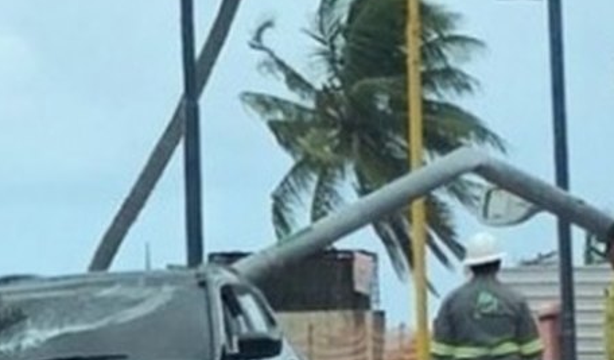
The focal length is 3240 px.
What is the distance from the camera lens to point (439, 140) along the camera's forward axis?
2261 inches

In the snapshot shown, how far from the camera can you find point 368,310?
50.1 metres

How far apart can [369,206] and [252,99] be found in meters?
35.2

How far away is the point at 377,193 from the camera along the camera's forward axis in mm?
23310

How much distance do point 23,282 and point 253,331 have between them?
4.52 feet

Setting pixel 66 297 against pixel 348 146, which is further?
pixel 348 146

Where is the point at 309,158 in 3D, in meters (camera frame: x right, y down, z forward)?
(0.04, -0.38, 56.54)

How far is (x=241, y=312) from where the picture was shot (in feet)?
62.0

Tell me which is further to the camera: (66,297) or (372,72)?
(372,72)

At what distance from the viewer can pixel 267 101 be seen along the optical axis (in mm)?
57990

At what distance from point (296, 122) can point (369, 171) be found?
1640 mm

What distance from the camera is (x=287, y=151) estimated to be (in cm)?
5710

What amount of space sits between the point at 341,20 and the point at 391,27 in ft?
3.13

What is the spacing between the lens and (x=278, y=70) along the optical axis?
5828cm

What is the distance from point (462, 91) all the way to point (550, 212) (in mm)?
35716

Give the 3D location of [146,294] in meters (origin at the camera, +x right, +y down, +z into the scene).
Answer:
(-0.91, 0.64, 18.22)

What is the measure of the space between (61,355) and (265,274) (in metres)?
4.99

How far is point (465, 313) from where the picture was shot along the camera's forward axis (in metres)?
19.5

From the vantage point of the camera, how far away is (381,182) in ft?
183

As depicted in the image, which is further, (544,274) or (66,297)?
(544,274)

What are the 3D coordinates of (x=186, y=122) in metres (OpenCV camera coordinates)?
(-1.11, -0.53, 29.86)
